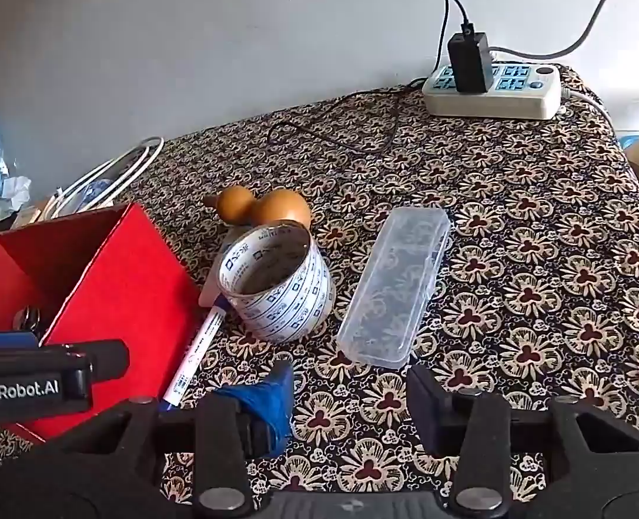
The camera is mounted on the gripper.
- camera-to-point (131, 409) distance (inches): 3
- farther object (point (14, 75) | point (37, 151)): point (37, 151)
- point (459, 405) depth value (inches): 3
- more remote of point (495, 40) and point (39, 121): point (39, 121)
- depth to point (242, 176) (inches): 22
- point (131, 409) distance from point (37, 151) (inches): 40
- straight-line distance point (242, 176) to point (14, 75) (inches): 25
